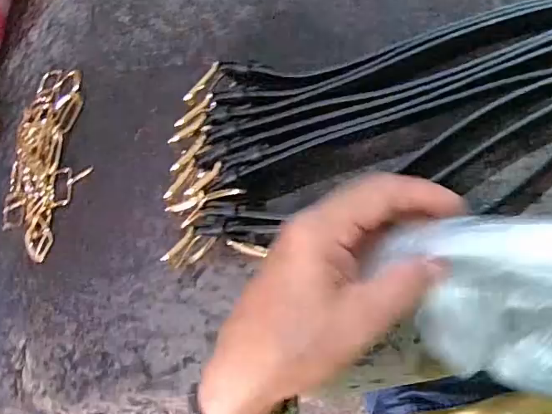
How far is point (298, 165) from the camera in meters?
0.375

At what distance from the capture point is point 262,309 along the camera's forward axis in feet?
0.759

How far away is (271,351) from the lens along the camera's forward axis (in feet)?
0.743

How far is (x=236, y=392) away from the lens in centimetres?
23.1

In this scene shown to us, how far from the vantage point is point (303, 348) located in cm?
22.4

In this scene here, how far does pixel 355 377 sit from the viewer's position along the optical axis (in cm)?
36.4

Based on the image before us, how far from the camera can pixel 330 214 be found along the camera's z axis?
23.9 centimetres

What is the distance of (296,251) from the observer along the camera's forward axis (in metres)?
0.232
